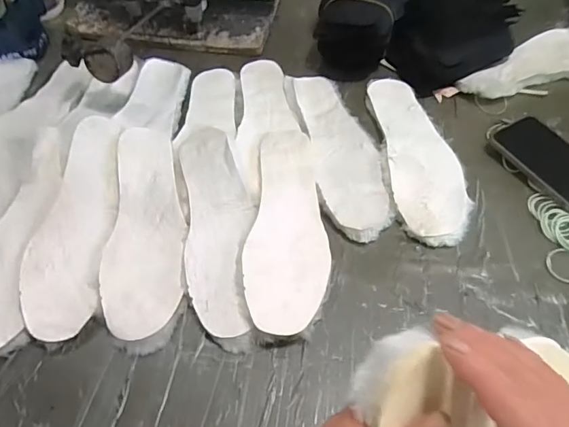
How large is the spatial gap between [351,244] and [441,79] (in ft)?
1.012

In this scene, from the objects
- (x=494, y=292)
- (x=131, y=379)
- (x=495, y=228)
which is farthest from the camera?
(x=495, y=228)

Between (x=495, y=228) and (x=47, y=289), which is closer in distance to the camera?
(x=47, y=289)

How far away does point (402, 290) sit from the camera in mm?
469

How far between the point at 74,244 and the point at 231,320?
194mm

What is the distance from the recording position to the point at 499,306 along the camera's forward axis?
45.4cm

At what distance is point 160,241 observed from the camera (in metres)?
0.496

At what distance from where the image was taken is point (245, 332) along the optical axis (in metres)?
0.431

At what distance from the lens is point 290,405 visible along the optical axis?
403 mm

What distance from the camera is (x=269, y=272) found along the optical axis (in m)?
0.452

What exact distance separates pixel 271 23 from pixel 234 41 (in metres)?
0.085

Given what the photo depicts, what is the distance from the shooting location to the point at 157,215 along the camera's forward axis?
51.2 cm

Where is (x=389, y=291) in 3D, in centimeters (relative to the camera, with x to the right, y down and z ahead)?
(11.1, 8.2, 47.0)

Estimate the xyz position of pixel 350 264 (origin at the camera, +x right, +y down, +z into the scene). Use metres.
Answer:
(0.073, 0.057, 0.491)

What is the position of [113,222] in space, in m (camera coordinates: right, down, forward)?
(-0.195, 0.010, 0.508)

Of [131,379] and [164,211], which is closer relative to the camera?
[131,379]

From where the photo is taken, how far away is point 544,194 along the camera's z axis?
0.528 metres

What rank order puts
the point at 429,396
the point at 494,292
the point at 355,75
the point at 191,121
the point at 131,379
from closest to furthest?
the point at 429,396
the point at 131,379
the point at 494,292
the point at 191,121
the point at 355,75

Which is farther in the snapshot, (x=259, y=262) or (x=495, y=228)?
(x=495, y=228)

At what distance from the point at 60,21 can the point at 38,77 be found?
0.164 metres

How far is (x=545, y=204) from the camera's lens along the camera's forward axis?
0.519 metres

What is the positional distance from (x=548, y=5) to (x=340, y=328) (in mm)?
722

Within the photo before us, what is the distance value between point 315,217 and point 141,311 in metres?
0.210
